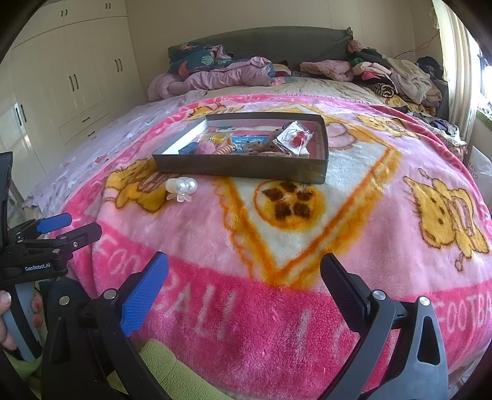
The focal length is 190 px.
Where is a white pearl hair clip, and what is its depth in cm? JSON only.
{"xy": [180, 188], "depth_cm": 24.6}
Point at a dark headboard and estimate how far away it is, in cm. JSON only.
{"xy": [296, 45], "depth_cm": 138.4}
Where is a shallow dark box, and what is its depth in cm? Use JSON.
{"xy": [282, 168], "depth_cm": 25.6}
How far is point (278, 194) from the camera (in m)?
0.246
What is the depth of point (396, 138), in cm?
35.5
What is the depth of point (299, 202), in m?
0.234
